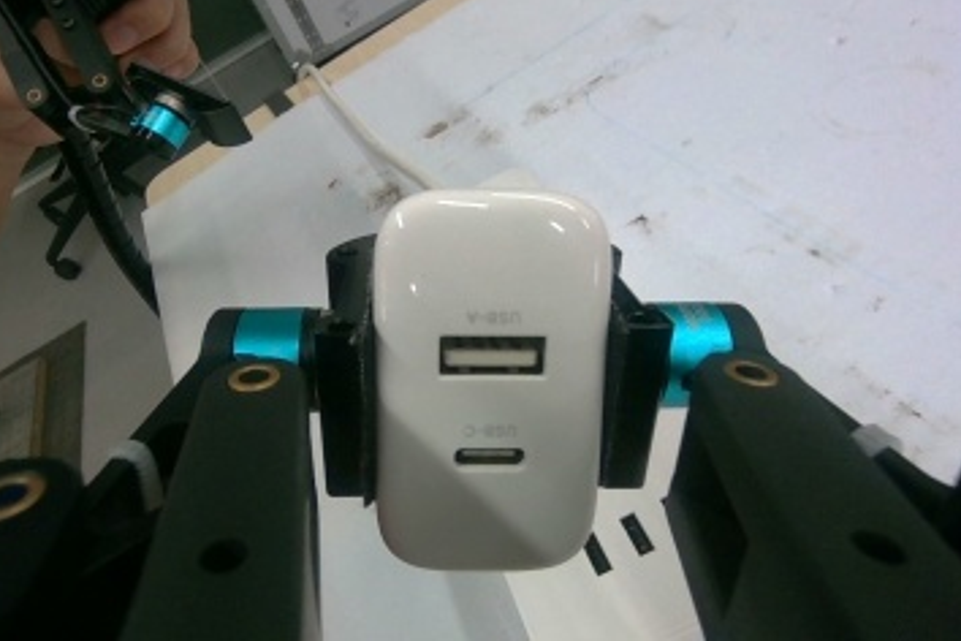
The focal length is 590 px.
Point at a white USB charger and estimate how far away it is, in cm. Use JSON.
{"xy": [490, 378], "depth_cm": 6.7}
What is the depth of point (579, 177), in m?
0.324
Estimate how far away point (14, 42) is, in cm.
19.7
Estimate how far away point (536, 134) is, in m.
0.360
